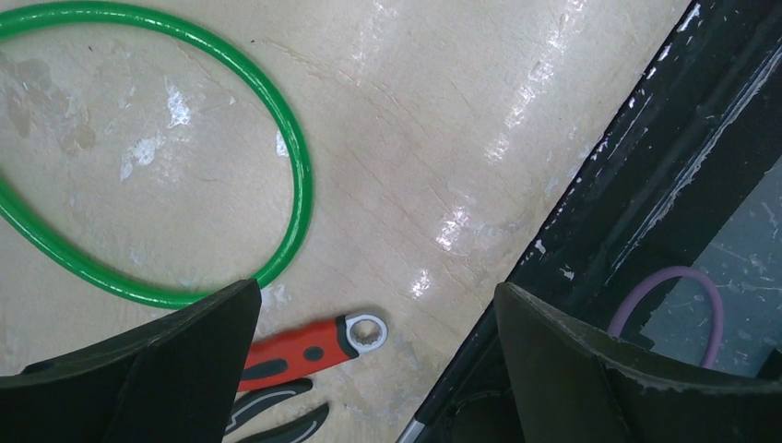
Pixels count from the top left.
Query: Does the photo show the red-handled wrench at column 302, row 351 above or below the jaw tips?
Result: below
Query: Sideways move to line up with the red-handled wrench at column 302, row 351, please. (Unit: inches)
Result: 2.3 in left
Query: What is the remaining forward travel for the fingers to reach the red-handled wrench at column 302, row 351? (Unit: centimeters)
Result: ~3.9 cm
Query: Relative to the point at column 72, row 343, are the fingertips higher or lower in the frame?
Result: higher
